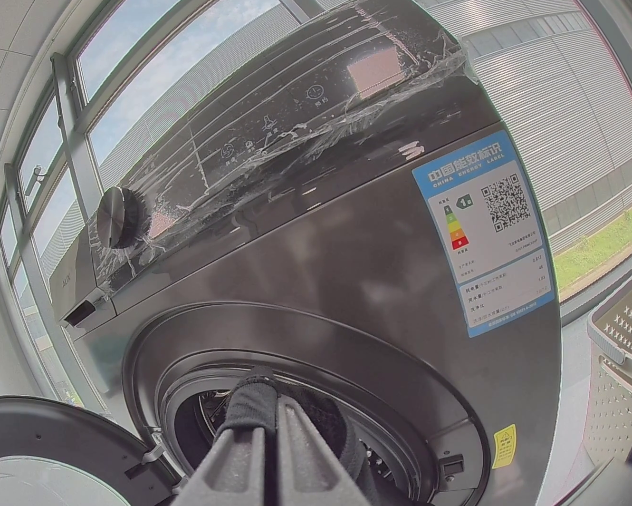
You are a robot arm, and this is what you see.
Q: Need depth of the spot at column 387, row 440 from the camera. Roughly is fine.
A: ~7 inches
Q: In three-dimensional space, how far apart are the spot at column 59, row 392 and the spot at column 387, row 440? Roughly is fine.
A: ~146 inches
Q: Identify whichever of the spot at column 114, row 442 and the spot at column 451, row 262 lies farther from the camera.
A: the spot at column 114, row 442
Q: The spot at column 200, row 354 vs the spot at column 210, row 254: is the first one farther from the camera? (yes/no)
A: yes
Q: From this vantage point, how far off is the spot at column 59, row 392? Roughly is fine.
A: ~65 inches
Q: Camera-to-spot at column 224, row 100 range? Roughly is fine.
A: ~6 inches
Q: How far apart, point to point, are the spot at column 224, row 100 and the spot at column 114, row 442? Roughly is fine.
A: ~17 inches
